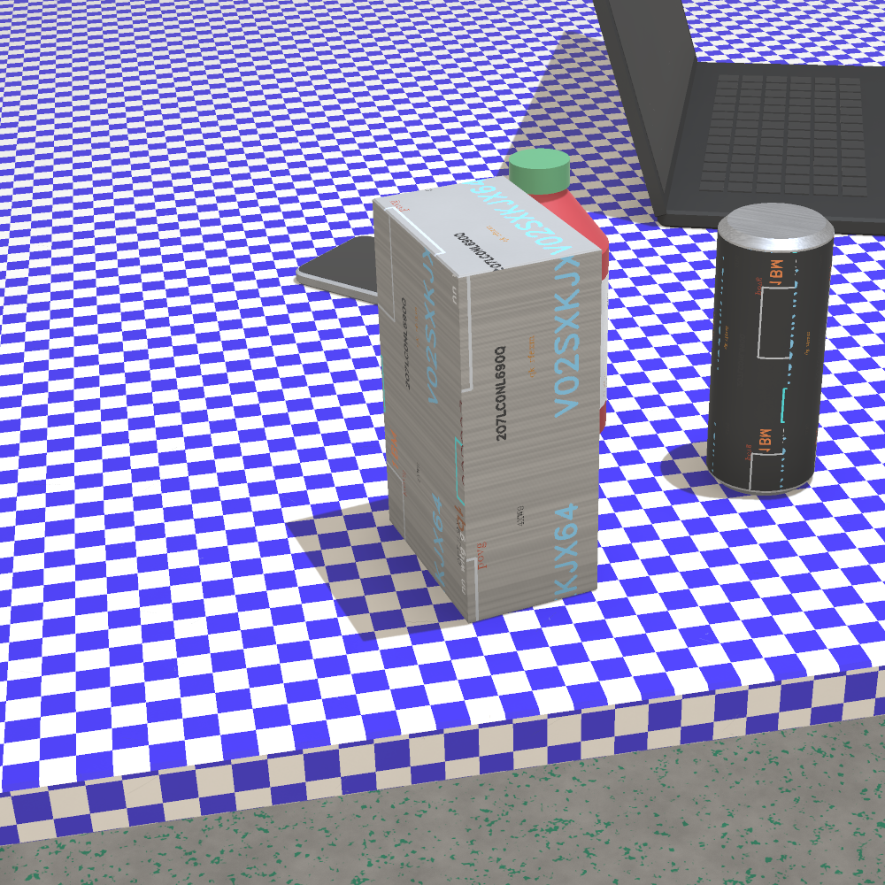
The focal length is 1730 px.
If you measured from the camera, would the laptop seen at (744, 126) or the box seen at (490, 392) be closer?
=> The box is closer to the camera.
Please report the distance between the lens and pixel (500, 316).
=> Roughly 69.0 cm from the viewpoint.
Let me know the depth of pixel (486, 311).
=> Looks like 68.6 cm.
